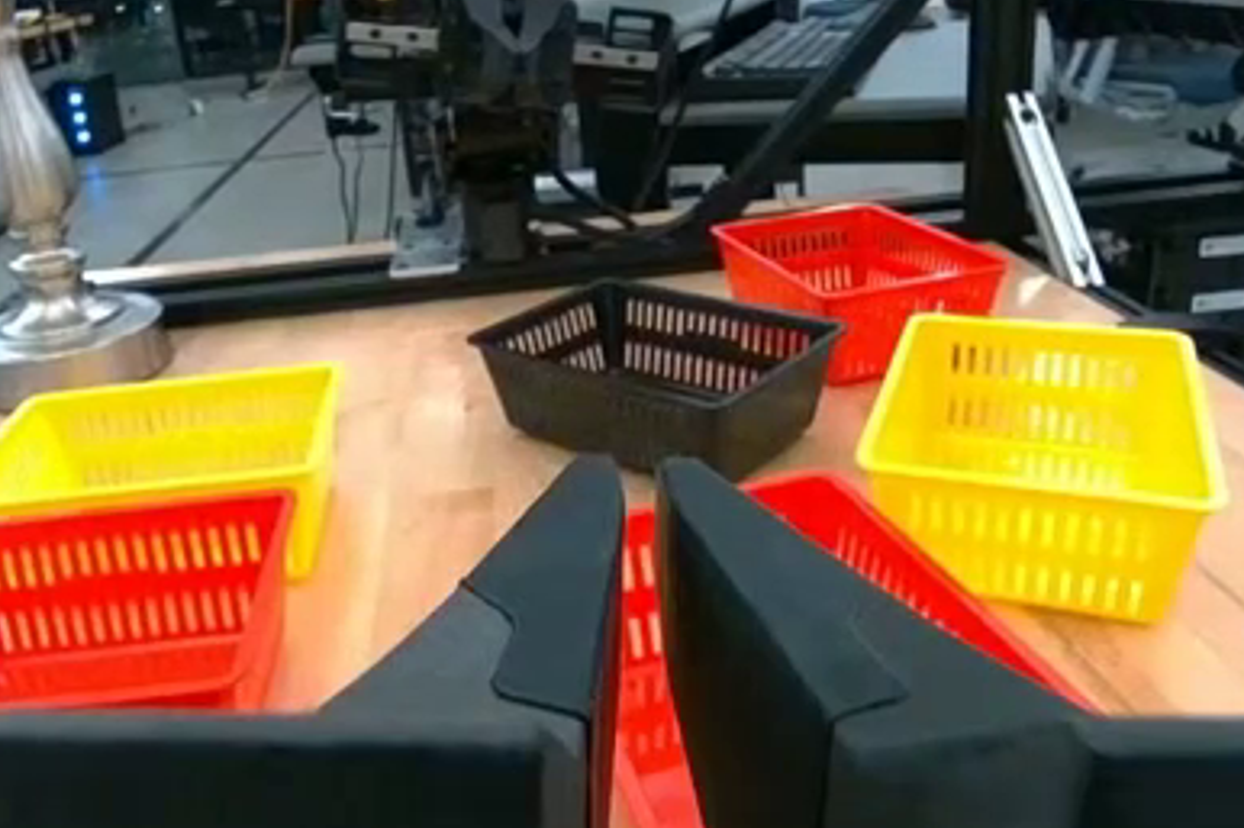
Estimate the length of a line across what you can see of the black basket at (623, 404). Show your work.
Real size ≈ 16.6 cm
Edge pixels: (471, 344), (812, 410)
Size in the image = √((812 - 471)² + (410 - 344)²) = 347 px
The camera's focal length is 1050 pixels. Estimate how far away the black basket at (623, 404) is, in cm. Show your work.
Depth = focal length · real size / size in the image = 1050 · 16.6 / 347 = 50.2 cm
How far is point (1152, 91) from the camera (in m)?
3.481
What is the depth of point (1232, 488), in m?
0.425
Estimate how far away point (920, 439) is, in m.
0.468
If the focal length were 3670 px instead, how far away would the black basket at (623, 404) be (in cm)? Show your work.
Depth = focal length · real size / size in the image = 3670 · 16.6 / 347 = 175.6 cm
